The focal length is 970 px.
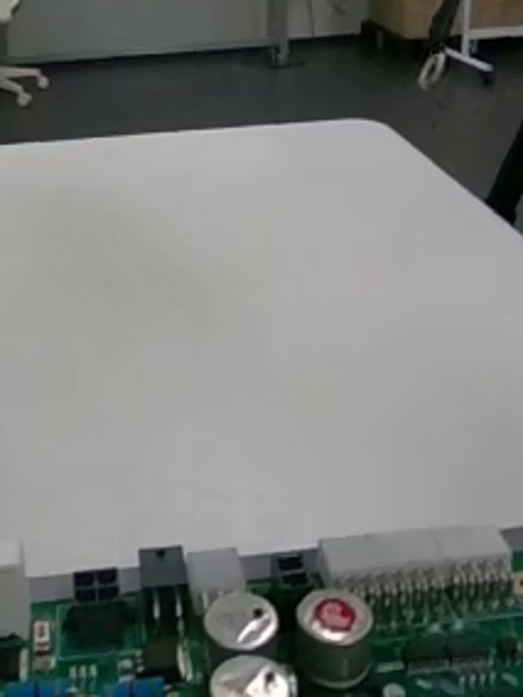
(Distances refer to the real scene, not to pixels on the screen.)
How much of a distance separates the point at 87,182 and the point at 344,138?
1.125 feet

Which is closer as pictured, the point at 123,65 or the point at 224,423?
the point at 224,423

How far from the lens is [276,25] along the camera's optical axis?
5138 mm

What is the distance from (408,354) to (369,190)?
36.8 centimetres

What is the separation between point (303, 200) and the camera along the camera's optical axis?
39.33 inches

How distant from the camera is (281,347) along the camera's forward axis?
2.340 ft

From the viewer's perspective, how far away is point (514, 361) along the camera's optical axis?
69.5 centimetres

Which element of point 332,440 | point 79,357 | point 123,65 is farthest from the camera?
point 123,65

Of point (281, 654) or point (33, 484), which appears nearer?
point (281, 654)

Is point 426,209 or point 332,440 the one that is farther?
point 426,209

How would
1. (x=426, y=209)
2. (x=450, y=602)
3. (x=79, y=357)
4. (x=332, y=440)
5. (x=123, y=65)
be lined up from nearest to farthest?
(x=450, y=602) < (x=332, y=440) < (x=79, y=357) < (x=426, y=209) < (x=123, y=65)

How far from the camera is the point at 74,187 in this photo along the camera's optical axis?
1.06 meters

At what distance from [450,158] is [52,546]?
10.573 feet

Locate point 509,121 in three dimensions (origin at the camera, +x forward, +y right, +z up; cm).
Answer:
(394.6, 99.7, 92.2)

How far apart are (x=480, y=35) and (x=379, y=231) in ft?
14.49

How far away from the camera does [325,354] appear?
0.70 metres

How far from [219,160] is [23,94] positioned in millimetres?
3747

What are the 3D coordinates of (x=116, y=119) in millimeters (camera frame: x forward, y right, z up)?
(4209, -644, 1027)

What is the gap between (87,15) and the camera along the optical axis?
197.21 inches

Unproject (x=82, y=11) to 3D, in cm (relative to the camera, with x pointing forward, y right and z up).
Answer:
(498.9, -96.1, 182.7)

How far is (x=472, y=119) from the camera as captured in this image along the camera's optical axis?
4.00 m

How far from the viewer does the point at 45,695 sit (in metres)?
0.24
